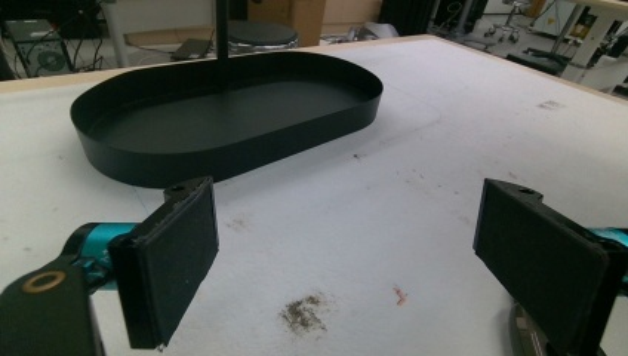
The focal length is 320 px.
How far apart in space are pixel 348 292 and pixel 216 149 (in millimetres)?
129

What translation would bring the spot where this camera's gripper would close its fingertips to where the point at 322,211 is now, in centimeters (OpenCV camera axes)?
(-0.4, 1.6, 11.4)

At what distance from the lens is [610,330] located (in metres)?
0.181

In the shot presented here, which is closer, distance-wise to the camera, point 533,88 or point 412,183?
point 412,183

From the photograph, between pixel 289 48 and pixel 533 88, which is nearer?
pixel 533 88

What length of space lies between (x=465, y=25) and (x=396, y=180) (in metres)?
3.344

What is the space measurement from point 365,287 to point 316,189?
8.7cm

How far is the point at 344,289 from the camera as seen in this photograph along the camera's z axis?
0.590ft

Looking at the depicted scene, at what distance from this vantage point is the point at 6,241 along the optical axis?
0.584ft

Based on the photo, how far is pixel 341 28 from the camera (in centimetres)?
244.7

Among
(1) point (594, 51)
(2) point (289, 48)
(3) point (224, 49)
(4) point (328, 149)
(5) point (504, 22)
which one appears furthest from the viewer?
(5) point (504, 22)

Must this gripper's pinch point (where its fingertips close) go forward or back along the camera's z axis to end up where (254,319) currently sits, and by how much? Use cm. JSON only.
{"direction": "forward", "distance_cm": 4.7}

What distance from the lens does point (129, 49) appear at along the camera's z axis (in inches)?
76.32

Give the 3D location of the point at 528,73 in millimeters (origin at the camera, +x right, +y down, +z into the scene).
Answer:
(384, -188, 573)

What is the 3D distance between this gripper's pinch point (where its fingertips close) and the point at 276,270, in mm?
90

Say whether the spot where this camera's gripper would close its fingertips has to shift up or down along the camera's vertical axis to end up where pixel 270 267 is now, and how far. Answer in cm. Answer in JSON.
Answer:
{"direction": "down", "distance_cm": 4.4}

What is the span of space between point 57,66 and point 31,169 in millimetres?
1428

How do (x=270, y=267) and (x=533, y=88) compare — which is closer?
(x=270, y=267)

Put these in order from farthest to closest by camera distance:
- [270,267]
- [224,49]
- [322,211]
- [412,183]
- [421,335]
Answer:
[224,49]
[412,183]
[322,211]
[270,267]
[421,335]

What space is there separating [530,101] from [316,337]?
47.2 centimetres

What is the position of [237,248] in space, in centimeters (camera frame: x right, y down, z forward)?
(-4.6, 4.2, 19.3)

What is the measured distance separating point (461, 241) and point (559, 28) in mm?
3500

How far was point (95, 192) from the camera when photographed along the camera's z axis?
216mm

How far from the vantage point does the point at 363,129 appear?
0.329 m

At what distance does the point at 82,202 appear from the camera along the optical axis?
0.680 feet

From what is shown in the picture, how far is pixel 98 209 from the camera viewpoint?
0.204 metres

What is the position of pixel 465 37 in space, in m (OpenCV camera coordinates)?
(1.359, -1.259, 2.867)
